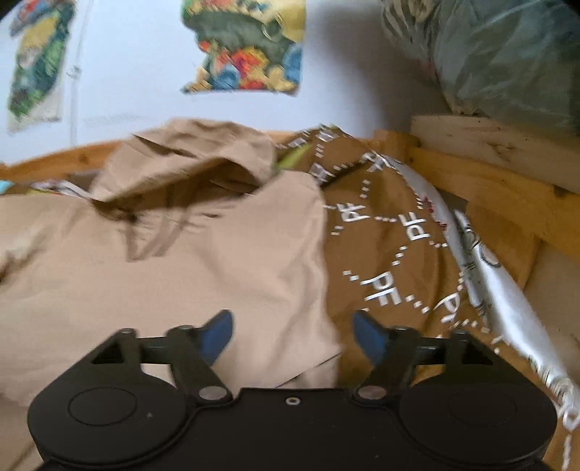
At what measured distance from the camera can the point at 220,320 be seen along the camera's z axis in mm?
119

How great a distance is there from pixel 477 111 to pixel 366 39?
1.027ft

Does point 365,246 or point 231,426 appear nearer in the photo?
point 231,426

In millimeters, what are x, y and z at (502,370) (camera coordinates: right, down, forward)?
(58, 33, 53)

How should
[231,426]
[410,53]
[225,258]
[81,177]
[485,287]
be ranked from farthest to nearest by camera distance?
[81,177] → [410,53] → [225,258] → [485,287] → [231,426]

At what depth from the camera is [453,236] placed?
0.279m

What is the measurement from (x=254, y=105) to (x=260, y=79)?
0.055 meters

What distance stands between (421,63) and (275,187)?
30.9 cm

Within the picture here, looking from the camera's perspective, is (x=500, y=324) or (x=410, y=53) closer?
(x=500, y=324)

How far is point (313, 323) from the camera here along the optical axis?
7.13 inches

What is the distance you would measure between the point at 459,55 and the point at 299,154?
257mm

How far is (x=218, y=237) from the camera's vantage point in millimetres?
294

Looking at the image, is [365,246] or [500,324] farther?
[365,246]

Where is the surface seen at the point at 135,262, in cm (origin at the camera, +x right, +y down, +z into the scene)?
(-19.3, 1.4, 29.1)

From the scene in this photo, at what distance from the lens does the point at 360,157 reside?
1.010 ft

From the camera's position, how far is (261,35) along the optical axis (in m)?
0.410

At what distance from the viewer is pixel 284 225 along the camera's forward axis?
0.274 meters

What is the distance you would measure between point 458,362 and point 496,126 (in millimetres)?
337

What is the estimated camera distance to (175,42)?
1.291 ft

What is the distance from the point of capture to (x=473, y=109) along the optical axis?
0.865ft

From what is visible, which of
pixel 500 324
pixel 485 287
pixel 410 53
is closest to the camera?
pixel 500 324

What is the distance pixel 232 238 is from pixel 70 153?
1.498ft

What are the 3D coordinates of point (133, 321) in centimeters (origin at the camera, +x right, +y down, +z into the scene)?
(-16.0, 7.0, 23.0)
